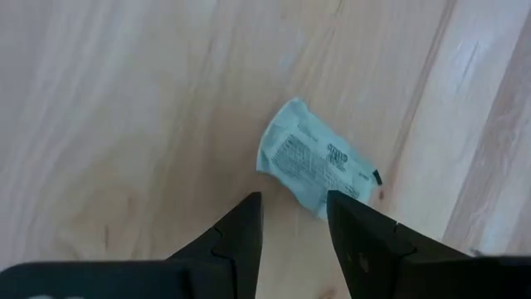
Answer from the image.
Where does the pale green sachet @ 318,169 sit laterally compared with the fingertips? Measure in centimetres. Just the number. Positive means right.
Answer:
+1.2
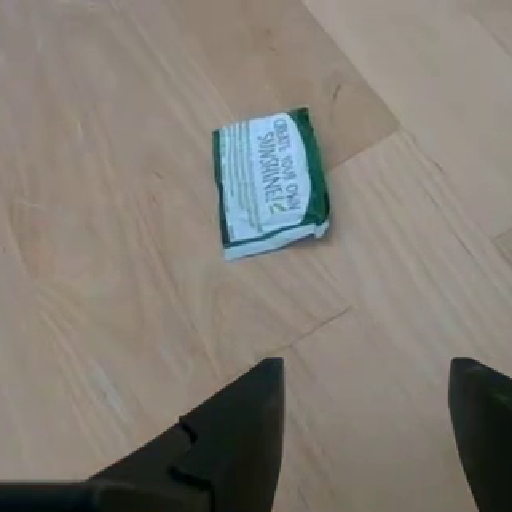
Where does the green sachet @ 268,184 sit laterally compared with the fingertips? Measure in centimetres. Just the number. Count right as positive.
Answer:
-2.6
